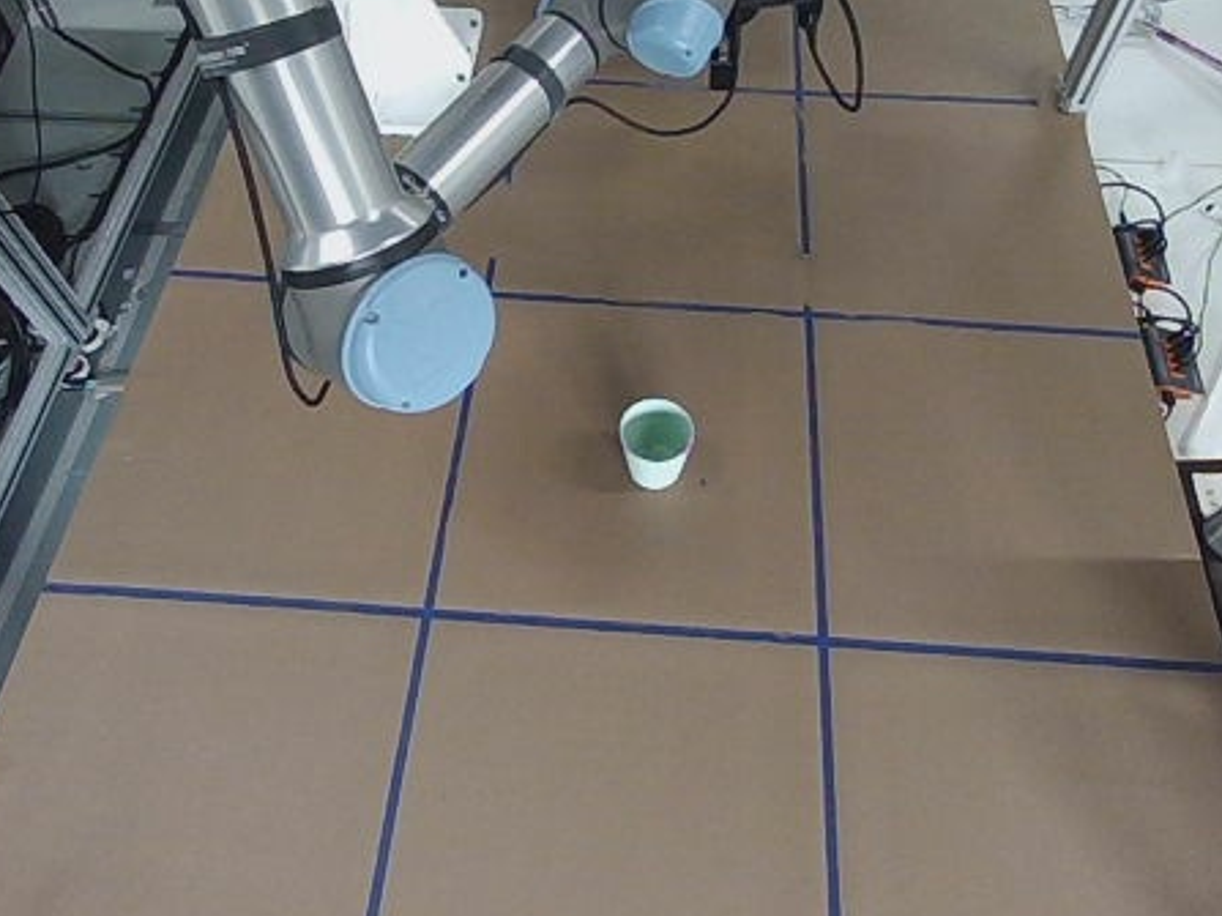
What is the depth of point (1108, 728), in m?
0.958
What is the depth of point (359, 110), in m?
0.678
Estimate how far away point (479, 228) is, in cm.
131.0
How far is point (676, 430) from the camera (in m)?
1.084
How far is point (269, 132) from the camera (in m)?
0.659
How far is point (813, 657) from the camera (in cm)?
99.9
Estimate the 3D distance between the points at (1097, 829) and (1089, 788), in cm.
3.4
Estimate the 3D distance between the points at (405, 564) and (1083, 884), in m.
0.695
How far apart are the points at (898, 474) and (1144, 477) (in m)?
0.270
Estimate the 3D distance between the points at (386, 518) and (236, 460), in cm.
18.9
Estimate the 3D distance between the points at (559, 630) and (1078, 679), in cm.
51.0
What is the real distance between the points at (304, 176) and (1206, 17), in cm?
167.2
